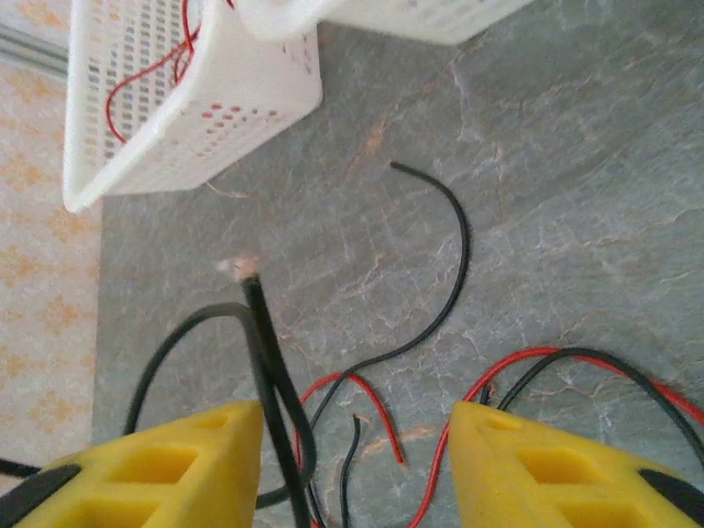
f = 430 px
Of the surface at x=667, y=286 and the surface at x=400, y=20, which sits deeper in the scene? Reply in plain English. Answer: As for the surface at x=667, y=286 and the surface at x=400, y=20, the farther away is the surface at x=400, y=20.
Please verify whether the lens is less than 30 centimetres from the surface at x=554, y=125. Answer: yes
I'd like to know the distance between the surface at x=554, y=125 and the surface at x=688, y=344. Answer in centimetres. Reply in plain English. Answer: distance from the surface at x=554, y=125 to the surface at x=688, y=344 is roughly 10.0 centimetres
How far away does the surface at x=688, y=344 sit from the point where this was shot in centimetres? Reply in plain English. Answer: In this image, the depth of the surface at x=688, y=344 is roughly 14.9 centimetres.
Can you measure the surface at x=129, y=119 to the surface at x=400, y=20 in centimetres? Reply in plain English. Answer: The surface at x=400, y=20 lies at a distance from the surface at x=129, y=119 of about 32.3 centimetres.
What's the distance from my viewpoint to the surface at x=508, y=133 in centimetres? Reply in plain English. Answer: The depth of the surface at x=508, y=133 is 20.1 centimetres.
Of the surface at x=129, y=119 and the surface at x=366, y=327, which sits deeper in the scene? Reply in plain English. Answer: Of the surface at x=129, y=119 and the surface at x=366, y=327, the more remote from the camera is the surface at x=129, y=119.
